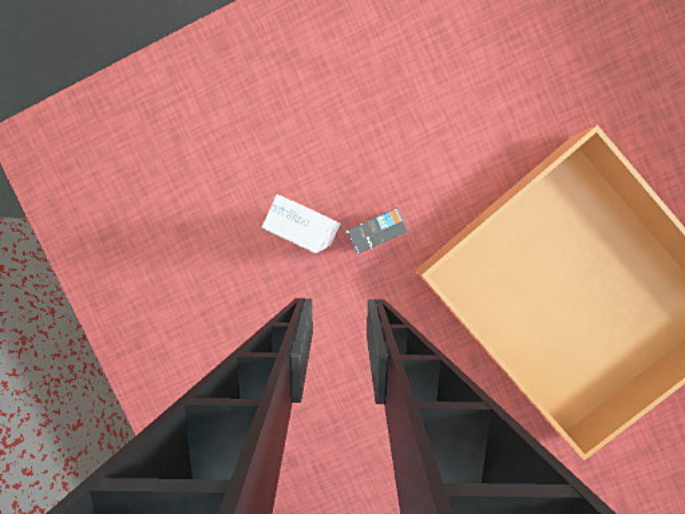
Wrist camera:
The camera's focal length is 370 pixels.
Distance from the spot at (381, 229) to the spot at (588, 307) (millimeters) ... 217 mm
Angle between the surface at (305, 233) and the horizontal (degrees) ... 0 degrees
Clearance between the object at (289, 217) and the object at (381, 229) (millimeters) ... 10 mm
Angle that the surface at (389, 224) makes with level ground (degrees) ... 0 degrees
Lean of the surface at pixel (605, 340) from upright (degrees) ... 90 degrees
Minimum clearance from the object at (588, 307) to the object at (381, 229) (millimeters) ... 38 mm
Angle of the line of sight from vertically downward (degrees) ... 5 degrees
